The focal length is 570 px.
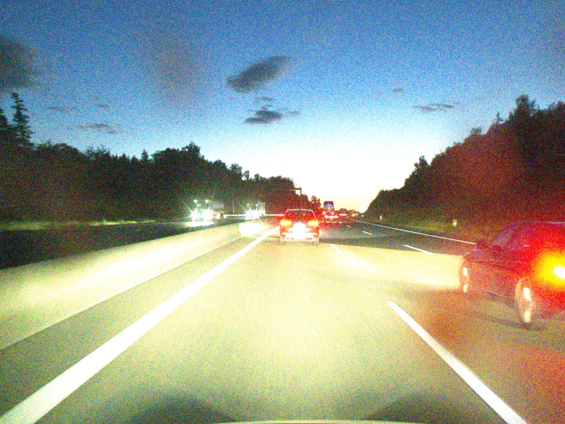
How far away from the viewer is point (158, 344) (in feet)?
21.7

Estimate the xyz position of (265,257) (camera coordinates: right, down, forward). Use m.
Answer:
(-0.55, 1.44, 18.86)

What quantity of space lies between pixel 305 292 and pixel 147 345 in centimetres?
491

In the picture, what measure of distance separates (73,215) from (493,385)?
227 ft

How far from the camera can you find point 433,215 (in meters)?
63.1

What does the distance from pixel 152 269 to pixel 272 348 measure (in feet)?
22.9

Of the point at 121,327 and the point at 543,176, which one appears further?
the point at 543,176

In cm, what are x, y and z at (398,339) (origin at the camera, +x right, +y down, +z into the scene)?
(141, 149, 694)

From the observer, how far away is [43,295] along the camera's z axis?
24.9 feet

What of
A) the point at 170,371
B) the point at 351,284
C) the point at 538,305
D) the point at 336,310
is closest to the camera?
the point at 170,371

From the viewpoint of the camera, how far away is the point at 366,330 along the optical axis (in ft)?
24.7

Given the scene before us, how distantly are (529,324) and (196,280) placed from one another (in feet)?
23.0

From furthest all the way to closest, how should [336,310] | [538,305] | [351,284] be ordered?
[351,284] → [336,310] → [538,305]

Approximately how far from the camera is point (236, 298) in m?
10.1

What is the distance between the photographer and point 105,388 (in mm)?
4946

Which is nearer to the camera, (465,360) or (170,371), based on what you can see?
(170,371)

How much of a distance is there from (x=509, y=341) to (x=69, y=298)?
602 cm

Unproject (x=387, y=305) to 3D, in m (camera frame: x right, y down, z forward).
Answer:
(1.75, 1.48, 9.48)

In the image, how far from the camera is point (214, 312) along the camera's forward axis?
865 cm

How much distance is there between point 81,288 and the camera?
8.92 metres

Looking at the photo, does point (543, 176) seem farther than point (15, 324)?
Yes

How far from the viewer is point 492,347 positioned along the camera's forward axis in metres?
6.56

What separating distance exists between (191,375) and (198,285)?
6450 mm
